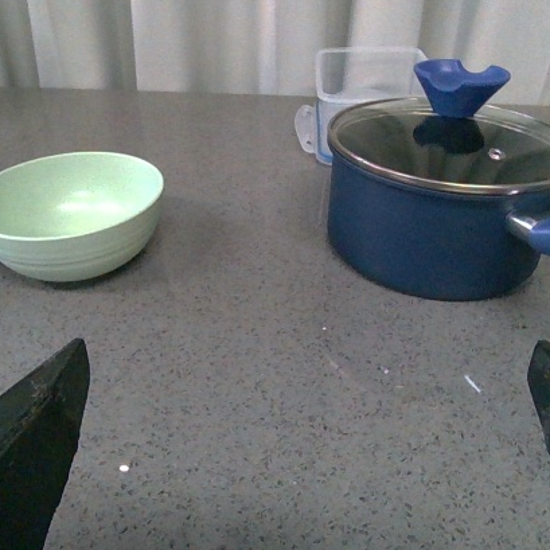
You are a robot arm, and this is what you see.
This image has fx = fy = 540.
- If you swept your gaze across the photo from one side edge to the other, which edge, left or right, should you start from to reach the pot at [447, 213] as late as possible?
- Left.
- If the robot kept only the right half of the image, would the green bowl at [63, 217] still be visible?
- No.
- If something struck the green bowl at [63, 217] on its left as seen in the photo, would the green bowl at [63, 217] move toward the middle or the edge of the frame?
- The middle.
